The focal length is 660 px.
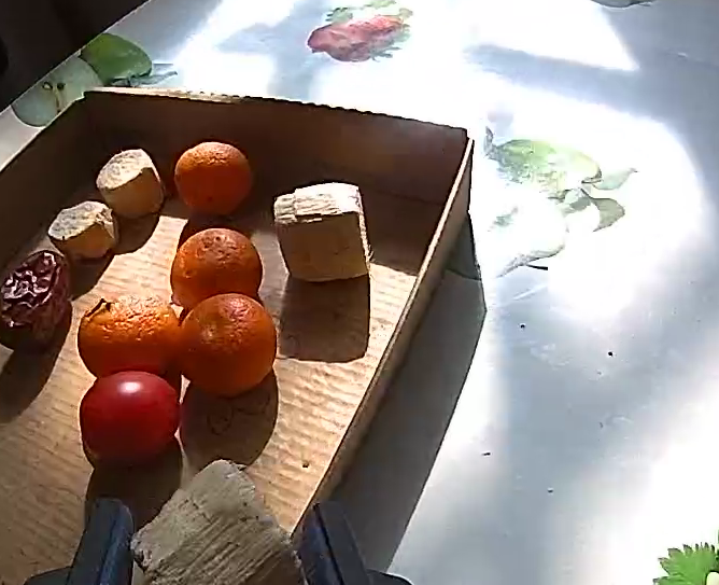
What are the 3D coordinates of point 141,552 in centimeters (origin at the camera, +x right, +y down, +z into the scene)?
(-3.6, 4.5, 10.3)

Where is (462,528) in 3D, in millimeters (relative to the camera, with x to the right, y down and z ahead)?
(32, 67, 182)

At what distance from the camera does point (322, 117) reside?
26.4 centimetres

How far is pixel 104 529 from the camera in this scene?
0.099 meters

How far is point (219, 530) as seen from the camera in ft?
0.344

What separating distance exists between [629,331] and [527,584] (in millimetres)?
96

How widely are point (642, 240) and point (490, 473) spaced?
116mm

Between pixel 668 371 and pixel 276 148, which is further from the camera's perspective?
pixel 276 148

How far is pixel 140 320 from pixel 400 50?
0.760 ft

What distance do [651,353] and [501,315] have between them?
0.056 m

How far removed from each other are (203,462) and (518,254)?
138 mm

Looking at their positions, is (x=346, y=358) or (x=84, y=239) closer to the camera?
(x=346, y=358)

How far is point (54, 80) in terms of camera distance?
35.1cm

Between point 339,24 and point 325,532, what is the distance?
356mm

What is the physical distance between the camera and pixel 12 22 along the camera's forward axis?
1.602 metres

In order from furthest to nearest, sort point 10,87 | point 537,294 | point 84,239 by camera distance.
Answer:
point 10,87 > point 84,239 > point 537,294

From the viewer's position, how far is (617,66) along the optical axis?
0.327 metres

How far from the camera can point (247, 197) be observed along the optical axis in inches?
11.16

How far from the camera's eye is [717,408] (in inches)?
7.65

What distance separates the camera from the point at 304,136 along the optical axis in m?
0.272

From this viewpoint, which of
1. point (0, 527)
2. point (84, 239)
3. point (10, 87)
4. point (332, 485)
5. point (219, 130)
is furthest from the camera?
point (10, 87)

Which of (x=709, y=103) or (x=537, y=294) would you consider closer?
(x=537, y=294)

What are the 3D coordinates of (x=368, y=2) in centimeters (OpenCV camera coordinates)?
(1.4, -19.1, 41.1)
